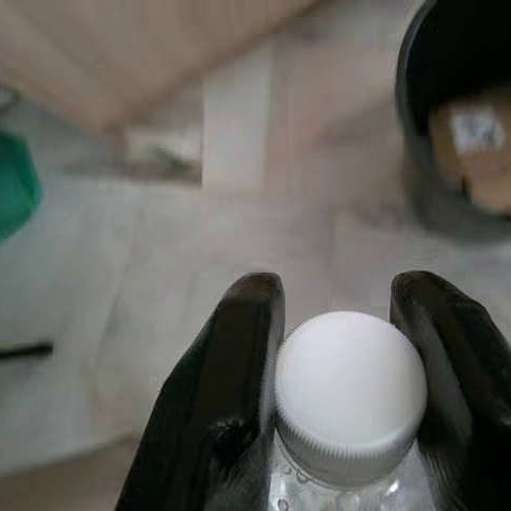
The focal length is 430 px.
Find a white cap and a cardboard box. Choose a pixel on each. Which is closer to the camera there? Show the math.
White cap: at (350, 375), depth ≈ 7.4 cm
Cardboard box: at (509, 144), depth ≈ 49.2 cm
Compare the depths: 7.4 < 49.2
Closer: white cap
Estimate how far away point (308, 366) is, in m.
0.076
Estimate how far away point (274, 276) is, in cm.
9.1
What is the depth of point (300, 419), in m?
0.069
